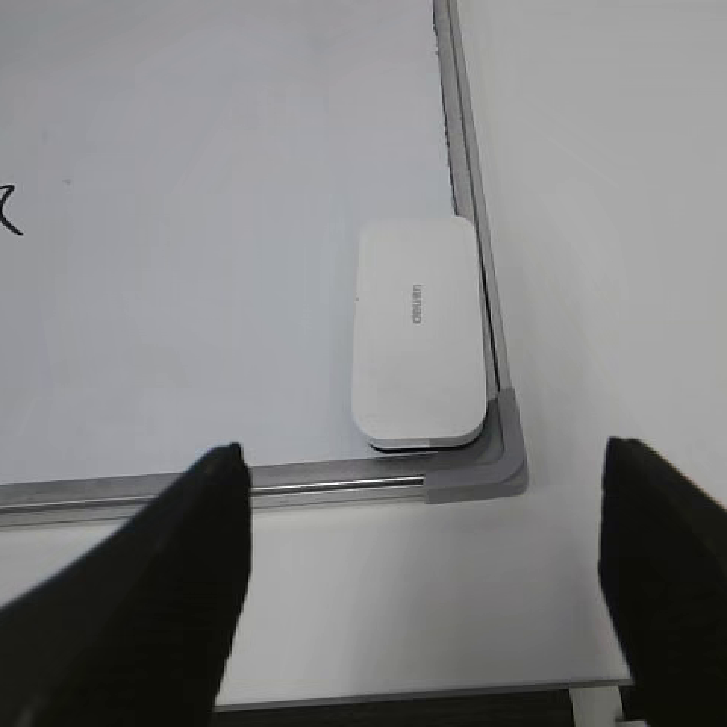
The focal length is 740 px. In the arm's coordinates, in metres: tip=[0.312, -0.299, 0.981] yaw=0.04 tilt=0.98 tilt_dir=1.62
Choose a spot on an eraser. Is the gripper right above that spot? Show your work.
Eraser: at (418, 335)
Spot straight below the gripper: (427, 673)
Gap right in the picture ≈ -0.001 m
Gap up in the picture ≈ 0.141 m
Picture right, in the arm's axes = (cos(yaw), sin(yaw)) = (cos(0.04), sin(0.04)) = (0.999, 0.040)
Picture up, in the arm's axes = (-sin(yaw), cos(yaw)) = (-0.040, 0.999)
Move = gap right × picture right + gap up × picture up = -0.001 × (0.999, 0.040) + 0.141 × (-0.040, 0.999) = (-0.007, 0.141) m
New position = tip + move = (0.312, -0.299) + (-0.007, 0.141) = (0.305, -0.158) m
Distance to move = √((-0.007)² + 0.141²) = 0.141 m
Lined up (within 0.02 m)? 0.141 ≥ 0.02, so no
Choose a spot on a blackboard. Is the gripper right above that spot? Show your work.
Blackboard: at (244, 258)
Spot straight below the gripper: (427, 673)
Gap right in the picture ≈ -0.098 m
Gap up in the picture ≈ 0.216 m
Picture right, in the arm's axes = (cos(yaw), sin(yaw)) = (cos(0.04), sin(0.04)) = (0.999, 0.040)
Picture up, in the arm's axes = (-sin(yaw), cos(yaw)) = (-0.040, 0.999)
Move = gap right × picture right + gap up × picture up = -0.098 × (0.999, 0.040) + 0.216 × (-0.040, 0.999) = (-0.107, 0.212) m
New position = tip + move = (0.312, -0.299) + (-0.107, 0.212) = (0.205, -0.087) m
Distance to move = √((-0.107)² + 0.212²) = 0.237 m
Lined up (within 0.02 m)? 0.237 ≥ 0.02, so no
